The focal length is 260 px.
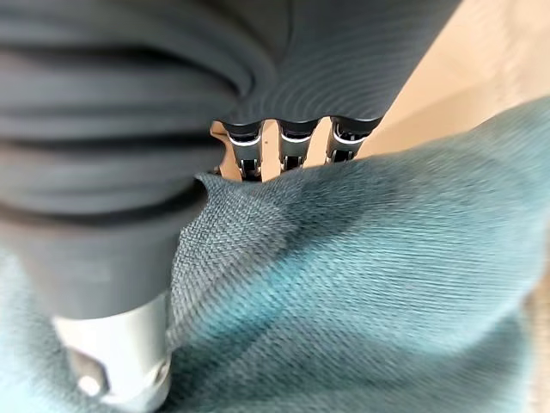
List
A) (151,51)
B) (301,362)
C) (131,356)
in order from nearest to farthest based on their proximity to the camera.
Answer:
(151,51), (131,356), (301,362)

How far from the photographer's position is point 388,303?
0.09 m

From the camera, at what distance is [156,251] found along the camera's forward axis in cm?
6.1

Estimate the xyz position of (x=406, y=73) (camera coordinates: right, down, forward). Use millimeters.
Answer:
(42, -44, 80)

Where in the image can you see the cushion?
(361, 285)

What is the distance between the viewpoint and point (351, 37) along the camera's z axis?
62mm

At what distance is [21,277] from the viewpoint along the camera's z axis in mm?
113

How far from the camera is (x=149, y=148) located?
51mm

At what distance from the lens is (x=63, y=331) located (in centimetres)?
6.2

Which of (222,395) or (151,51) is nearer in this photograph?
(151,51)

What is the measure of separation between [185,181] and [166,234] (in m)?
0.01

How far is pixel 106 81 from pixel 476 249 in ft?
0.43

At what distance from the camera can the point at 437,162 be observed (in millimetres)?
121

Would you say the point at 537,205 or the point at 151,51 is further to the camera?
the point at 537,205

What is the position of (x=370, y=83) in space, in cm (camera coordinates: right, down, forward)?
(3.1, -4.1, 8.0)

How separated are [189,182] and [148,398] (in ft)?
0.20

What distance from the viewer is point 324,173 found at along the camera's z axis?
4.56 inches

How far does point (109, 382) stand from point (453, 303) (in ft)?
0.38
